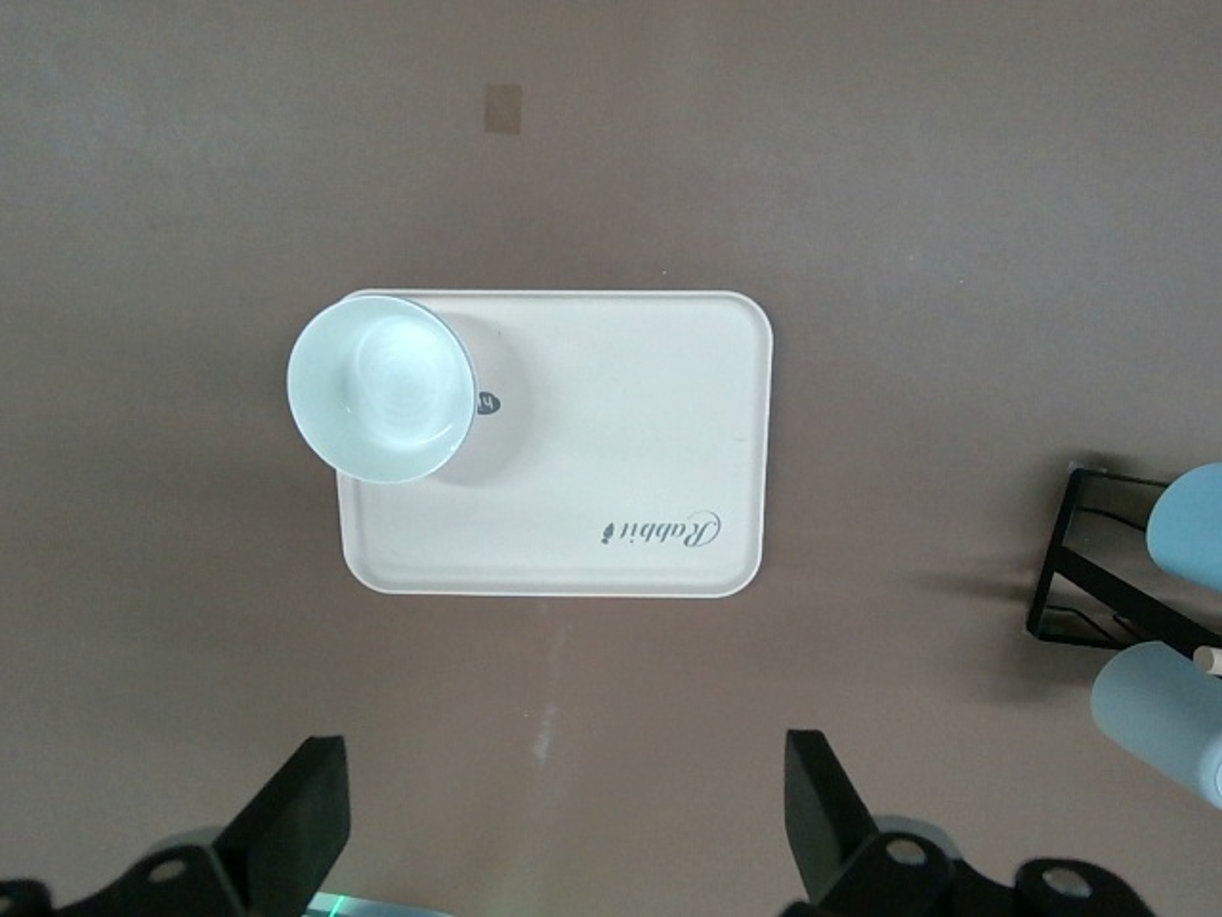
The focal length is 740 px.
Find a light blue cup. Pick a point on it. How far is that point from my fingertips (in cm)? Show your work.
Where the fingertips would meet: pixel (570, 747), depth ≈ 16.4 cm
Light blue cup: pixel (379, 371), depth ≈ 50.0 cm
Ahead = object depth - fingertip depth = 50.0 - 16.4 = 33.6 cm
Right of the fingertips ≈ -15.1 cm
Down from the fingertips ≈ -12.7 cm
Straight-line distance = sqrt(ahead^2 + right^2 + down^2) = sqrt(33.6^2 + (-15.1)^2 + (-12.7)^2) = 39.0 cm
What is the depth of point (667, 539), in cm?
54.0
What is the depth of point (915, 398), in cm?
51.5
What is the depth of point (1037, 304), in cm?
49.9
